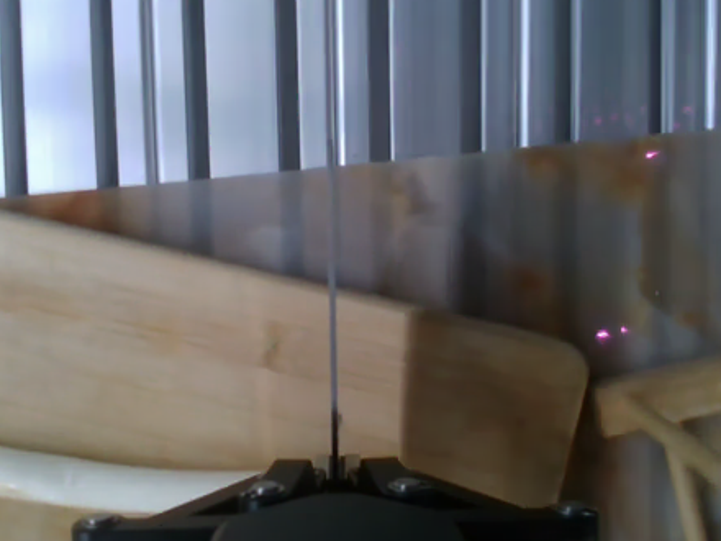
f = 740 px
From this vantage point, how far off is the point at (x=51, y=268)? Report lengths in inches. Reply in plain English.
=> Its depth is about 12.0 inches.
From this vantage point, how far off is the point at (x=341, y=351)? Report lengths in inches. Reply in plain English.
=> Its depth is about 12.1 inches.
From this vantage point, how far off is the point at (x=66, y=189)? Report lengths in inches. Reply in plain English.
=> Its depth is about 12.7 inches.
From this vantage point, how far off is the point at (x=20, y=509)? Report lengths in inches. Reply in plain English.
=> Its depth is about 12.3 inches.
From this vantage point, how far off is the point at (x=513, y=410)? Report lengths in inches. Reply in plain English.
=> Its depth is about 12.2 inches.
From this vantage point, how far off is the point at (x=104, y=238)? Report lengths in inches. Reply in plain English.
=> Its depth is about 12.1 inches.
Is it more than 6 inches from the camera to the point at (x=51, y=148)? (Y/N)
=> Y
